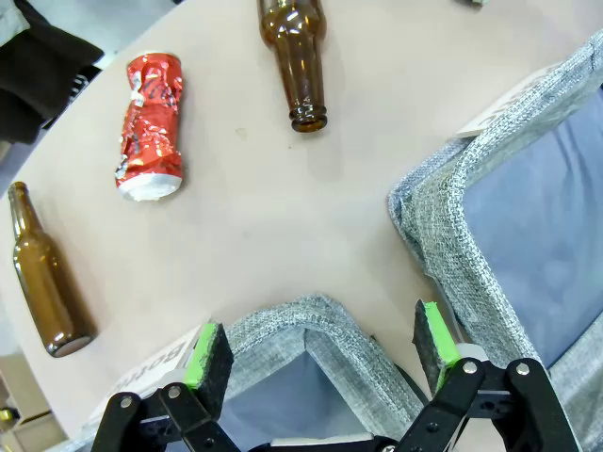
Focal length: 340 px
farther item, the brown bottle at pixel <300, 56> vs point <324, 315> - The brown bottle at pixel <300, 56>.
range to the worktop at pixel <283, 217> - 26.0 centimetres.
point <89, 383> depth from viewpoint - 27.9 centimetres.
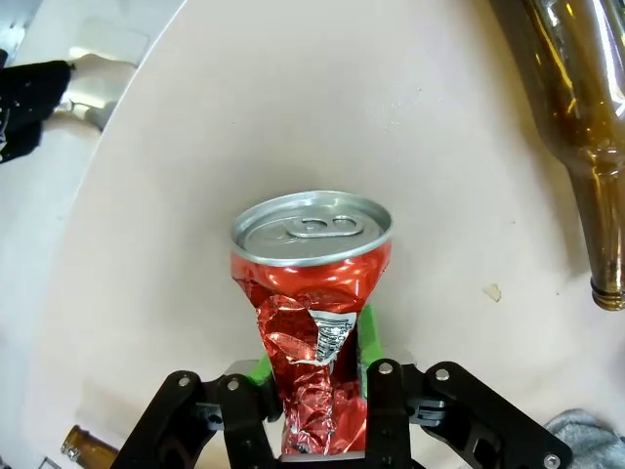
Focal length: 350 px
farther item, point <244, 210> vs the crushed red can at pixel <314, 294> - Point <244, 210>.
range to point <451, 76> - 12.6 centimetres.
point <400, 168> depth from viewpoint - 14.0 centimetres.
